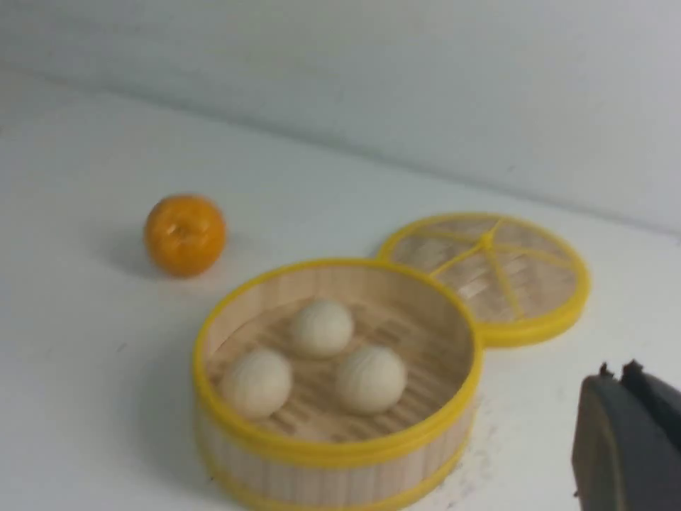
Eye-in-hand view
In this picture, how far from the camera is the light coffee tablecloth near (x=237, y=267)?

I can't tell, because I don't see any light coffee tablecloth.

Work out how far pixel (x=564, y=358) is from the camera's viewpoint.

The distance from the camera to pixel (x=564, y=358) is 0.568 meters.

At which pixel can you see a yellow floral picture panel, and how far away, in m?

There isn't a yellow floral picture panel in this view.

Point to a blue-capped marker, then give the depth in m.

This image doesn't seem to have a blue-capped marker in it.

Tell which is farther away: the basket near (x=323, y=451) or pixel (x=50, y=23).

Ranking the basket near (x=323, y=451) and pixel (x=50, y=23) by depth, the farther comes out as pixel (x=50, y=23).

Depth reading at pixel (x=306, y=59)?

From the lens, pixel (x=306, y=59) is about 0.906 meters away.

